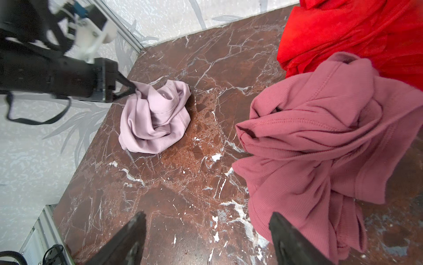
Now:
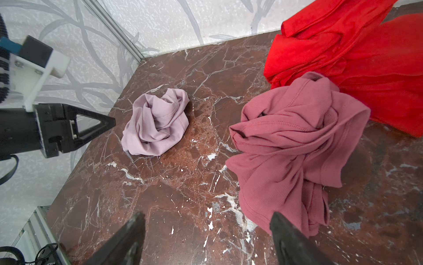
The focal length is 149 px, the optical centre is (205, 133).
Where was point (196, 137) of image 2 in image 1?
[199, 135]
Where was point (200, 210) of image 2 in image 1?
[204, 218]
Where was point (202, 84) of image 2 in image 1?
[204, 74]
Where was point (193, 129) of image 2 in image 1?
[195, 125]
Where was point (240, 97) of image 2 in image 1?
[248, 87]
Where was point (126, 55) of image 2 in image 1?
[125, 46]
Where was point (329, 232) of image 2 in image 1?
[363, 256]
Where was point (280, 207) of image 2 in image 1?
[300, 225]
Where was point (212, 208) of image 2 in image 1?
[218, 217]
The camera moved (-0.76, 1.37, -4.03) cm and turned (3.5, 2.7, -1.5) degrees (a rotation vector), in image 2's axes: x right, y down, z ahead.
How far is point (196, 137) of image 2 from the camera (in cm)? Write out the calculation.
Match in image 1: (199, 135)
Lens distortion: small
Corrected for the turn = (199, 135) rotated by (-3.5, -2.7, 1.5) degrees = (192, 144)
Parallax in y = 144 − 137 = 7 px, too small to triangulate
Depth by eye ≈ 37.3 cm
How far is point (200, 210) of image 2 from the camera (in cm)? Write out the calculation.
Match in image 1: (204, 218)
Lens distortion: small, but non-square pixels can throw off triangulation
Depth by eye ≈ 28.9 cm
